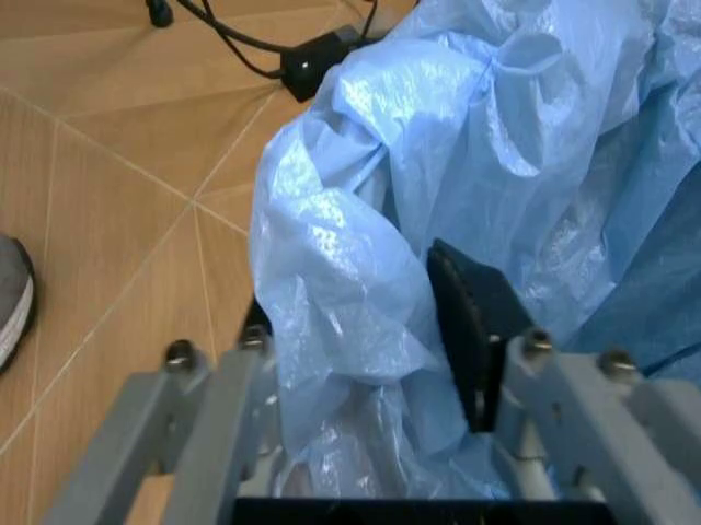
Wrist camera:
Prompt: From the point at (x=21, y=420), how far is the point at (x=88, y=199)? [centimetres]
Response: My estimate is 17.0 centimetres.

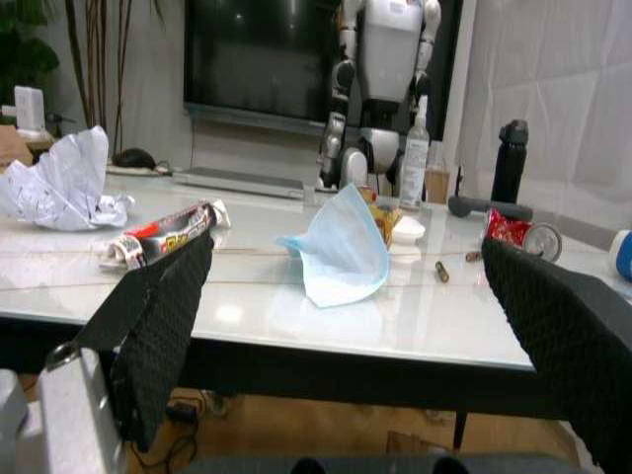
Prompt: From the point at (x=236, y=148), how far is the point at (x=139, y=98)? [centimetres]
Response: My estimate is 78.7 centimetres.

